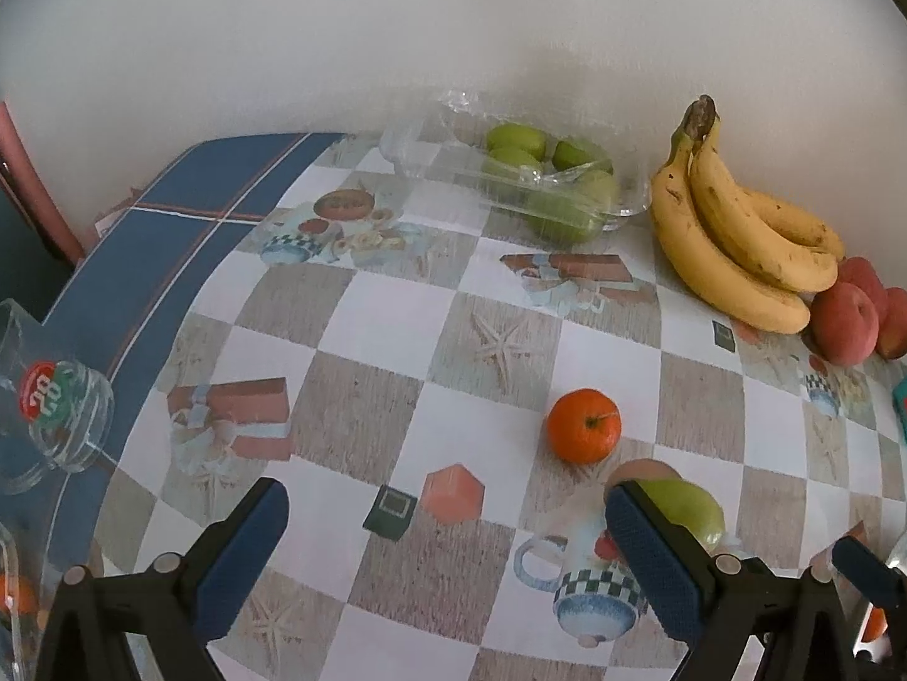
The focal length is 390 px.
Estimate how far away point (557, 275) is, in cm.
24.7
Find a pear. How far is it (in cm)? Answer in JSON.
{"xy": [692, 510], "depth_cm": 14.1}
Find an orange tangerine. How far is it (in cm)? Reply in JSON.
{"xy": [584, 427], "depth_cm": 16.9}
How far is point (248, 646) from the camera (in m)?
0.14
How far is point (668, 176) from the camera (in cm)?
21.4
